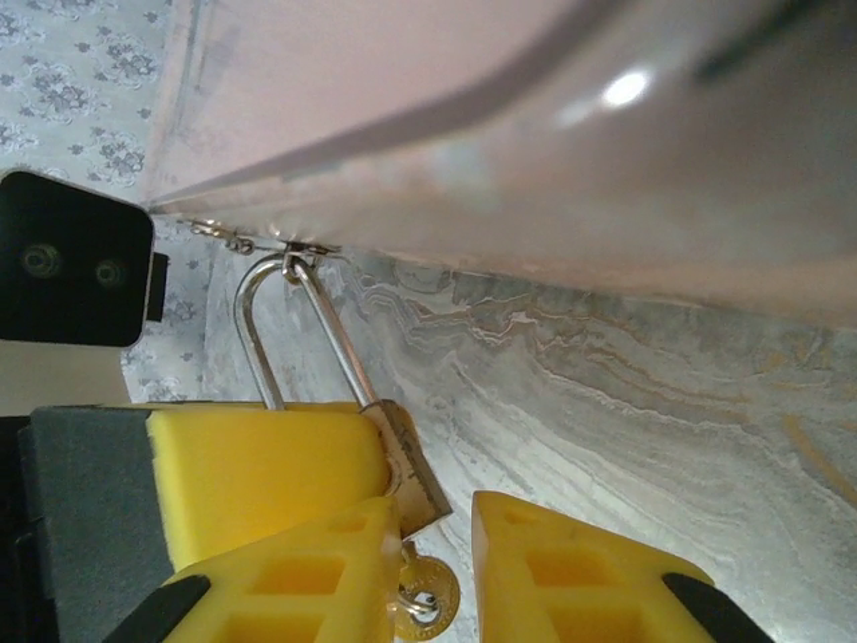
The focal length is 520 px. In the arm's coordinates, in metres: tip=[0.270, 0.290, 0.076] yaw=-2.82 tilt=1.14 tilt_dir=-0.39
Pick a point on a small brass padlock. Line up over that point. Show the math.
Small brass padlock: pixel (403, 469)
Spot straight below the gripper: (646, 493)
Error right in the image ≈ -0.006 m
Error up in the image ≈ 0.008 m
Image right, in the arm's axes = (cos(yaw), sin(yaw)) = (cos(-2.82), sin(-2.82)) = (-0.949, -0.316)
Image up, in the arm's axes = (-sin(yaw), cos(yaw)) = (0.316, -0.949)
Move = error right × image right + error up × image up = -0.006 × (-0.949, -0.316) + 0.008 × (0.316, -0.949) = (0.008, -0.006) m
Goal = tip + move = (0.270, 0.290) + (0.008, -0.006) = (0.278, 0.284) m
Distance to move = √(0.008² + (-0.006)²) = 0.010 m
Lined up to begin with (within 0.02 m)? 0.010 < 0.02, so yes
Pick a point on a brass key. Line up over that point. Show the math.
Brass key: pixel (426, 590)
Spot straight below the gripper: (646, 493)
Error right in the image ≈ -0.003 m
Error up in the image ≈ -0.013 m
Image right, in the arm's axes = (cos(yaw), sin(yaw)) = (cos(-2.82), sin(-2.82)) = (-0.949, -0.316)
Image up, in the arm's axes = (-sin(yaw), cos(yaw)) = (0.316, -0.949)
Move = error right × image right + error up × image up = -0.003 × (-0.949, -0.316) + (-0.013) × (0.316, -0.949) = (-0.001, 0.013) m
Goal = tip + move = (0.270, 0.290) + (-0.001, 0.013) = (0.269, 0.303) m
Distance to move = √((-0.001)² + 0.013²) = 0.013 m
Lined up to begin with (within 0.02 m)? 0.013 < 0.02, so yes
